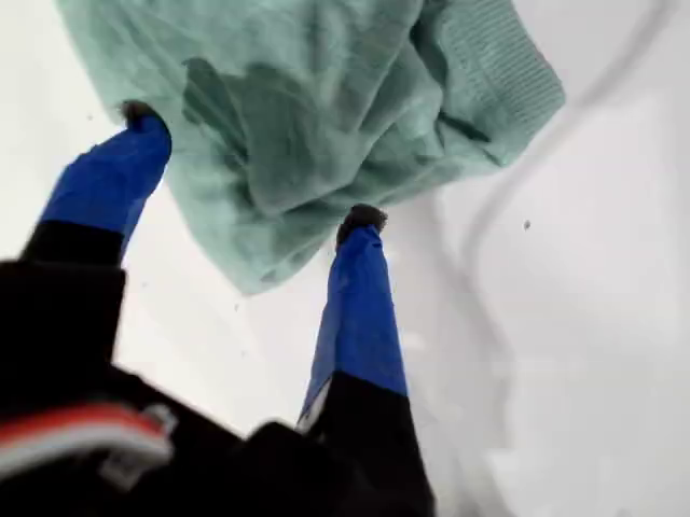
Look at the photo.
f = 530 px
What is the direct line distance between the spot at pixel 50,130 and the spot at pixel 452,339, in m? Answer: Looks like 0.22 m.
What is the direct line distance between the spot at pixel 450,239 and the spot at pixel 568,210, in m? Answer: Looks like 0.05 m.
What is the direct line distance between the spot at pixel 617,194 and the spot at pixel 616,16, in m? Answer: Looks like 0.06 m.
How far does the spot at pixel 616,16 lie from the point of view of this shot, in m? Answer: Roughly 0.16 m from the viewpoint.
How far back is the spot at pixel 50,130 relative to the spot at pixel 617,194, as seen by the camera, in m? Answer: Looks like 0.07 m.
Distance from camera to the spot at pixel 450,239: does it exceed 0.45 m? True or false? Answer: False
